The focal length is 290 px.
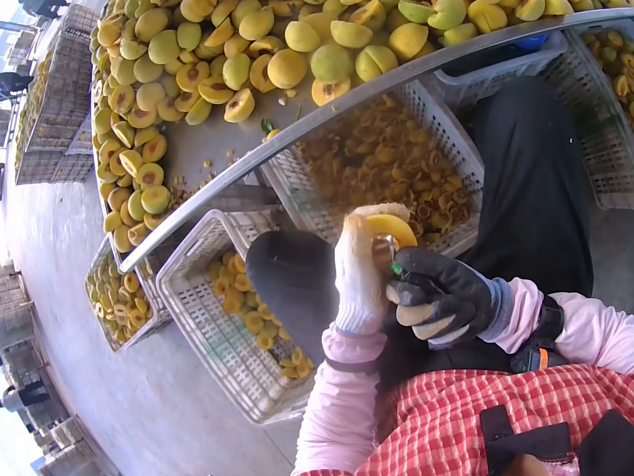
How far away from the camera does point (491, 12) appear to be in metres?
0.247

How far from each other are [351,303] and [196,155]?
0.381 metres

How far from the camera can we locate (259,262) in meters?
0.493

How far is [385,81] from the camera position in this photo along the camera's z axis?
312 millimetres

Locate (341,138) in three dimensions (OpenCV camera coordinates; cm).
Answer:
(6.2, -26.8, 73.7)

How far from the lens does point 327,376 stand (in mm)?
308

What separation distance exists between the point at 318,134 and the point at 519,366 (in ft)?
2.338

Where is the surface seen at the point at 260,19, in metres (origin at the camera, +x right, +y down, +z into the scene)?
(-0.102, -0.337, 0.342)

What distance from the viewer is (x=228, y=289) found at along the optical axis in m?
0.875

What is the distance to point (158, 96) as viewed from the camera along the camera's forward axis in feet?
1.379

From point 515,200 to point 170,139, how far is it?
59.9cm

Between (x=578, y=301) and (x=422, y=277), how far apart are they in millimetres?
206

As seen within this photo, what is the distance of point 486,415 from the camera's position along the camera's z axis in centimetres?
18.0

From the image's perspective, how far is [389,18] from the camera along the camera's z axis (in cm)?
30.6

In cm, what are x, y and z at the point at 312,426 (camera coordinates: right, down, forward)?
(-1.4, 23.4, 30.0)

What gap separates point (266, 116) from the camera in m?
0.421
